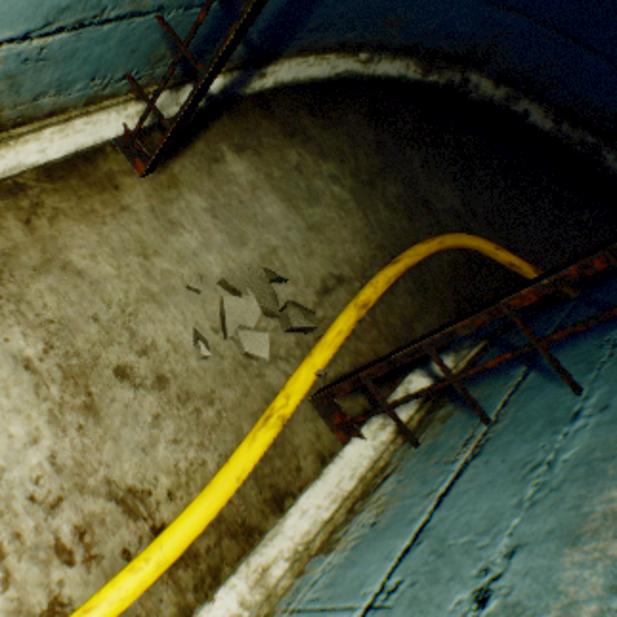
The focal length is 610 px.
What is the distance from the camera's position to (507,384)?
222 centimetres

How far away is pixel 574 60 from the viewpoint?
424 centimetres

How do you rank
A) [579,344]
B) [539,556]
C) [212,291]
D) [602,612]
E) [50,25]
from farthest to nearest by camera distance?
[212,291] > [579,344] > [50,25] > [539,556] > [602,612]

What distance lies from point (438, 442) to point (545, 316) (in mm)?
874

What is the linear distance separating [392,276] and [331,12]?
135cm

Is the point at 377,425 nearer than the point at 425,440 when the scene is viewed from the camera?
No

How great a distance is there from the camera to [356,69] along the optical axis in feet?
11.8

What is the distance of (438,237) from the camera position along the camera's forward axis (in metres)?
3.28

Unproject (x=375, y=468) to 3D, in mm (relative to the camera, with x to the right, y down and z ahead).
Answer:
(202, 534, 2288)

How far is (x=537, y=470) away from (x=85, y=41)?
174 centimetres

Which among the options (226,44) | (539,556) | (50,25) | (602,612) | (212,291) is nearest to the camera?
(602,612)

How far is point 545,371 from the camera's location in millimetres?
2113

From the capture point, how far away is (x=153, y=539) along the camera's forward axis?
188 cm

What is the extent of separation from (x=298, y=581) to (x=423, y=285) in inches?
65.1

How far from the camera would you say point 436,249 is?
3.25 meters

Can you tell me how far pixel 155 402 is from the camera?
2.07m

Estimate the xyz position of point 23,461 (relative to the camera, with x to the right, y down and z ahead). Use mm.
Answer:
(-841, 448, 1746)

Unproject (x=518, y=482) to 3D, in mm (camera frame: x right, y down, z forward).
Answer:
(460, 384, 1602)

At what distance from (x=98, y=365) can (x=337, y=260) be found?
50.3 inches

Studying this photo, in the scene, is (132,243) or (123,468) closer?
(123,468)

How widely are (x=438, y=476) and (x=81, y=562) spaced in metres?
1.04

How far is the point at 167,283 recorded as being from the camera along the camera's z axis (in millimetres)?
2283

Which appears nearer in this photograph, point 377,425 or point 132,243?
point 132,243
